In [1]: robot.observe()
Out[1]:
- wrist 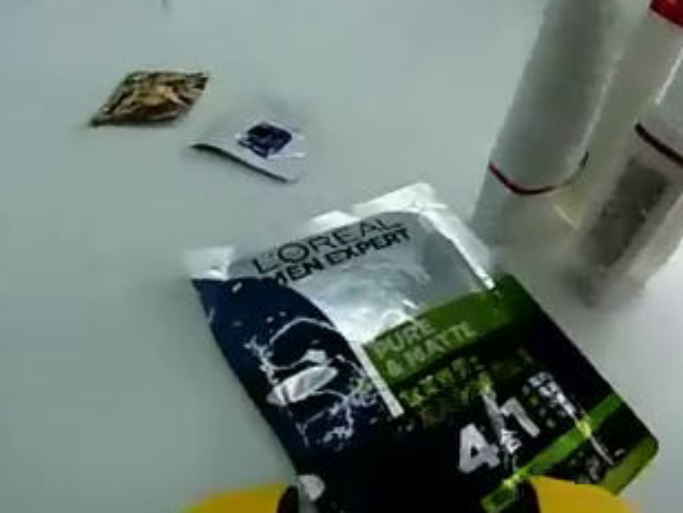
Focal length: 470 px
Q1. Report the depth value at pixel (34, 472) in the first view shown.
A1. 116 mm

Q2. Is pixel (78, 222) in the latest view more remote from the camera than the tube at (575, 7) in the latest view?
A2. yes

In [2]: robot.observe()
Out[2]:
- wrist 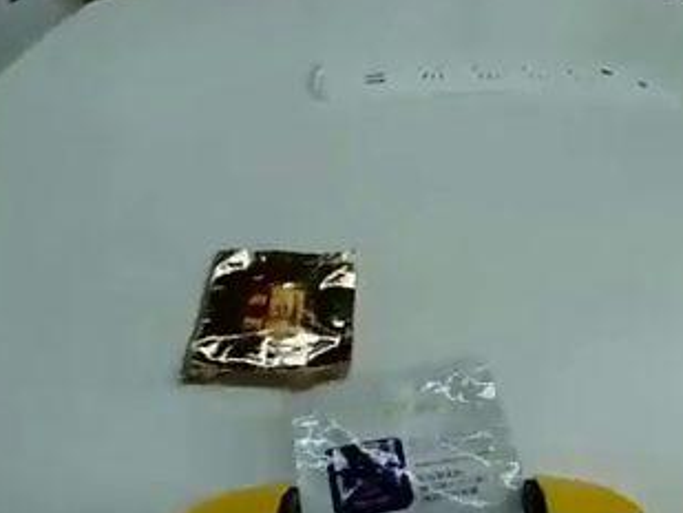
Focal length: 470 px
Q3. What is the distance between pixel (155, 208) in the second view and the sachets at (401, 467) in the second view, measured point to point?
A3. 181 mm

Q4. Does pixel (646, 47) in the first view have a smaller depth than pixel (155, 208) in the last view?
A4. yes

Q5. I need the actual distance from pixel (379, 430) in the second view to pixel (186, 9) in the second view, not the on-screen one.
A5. 577 mm

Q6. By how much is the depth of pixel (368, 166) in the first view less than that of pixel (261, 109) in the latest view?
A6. 63 mm

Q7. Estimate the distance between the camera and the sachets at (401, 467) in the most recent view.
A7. 116 mm

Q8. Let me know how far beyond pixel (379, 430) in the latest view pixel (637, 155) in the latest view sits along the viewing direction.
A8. 120 mm

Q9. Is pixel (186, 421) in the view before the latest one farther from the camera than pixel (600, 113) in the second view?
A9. no

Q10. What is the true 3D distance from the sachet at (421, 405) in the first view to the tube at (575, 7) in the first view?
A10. 141 mm

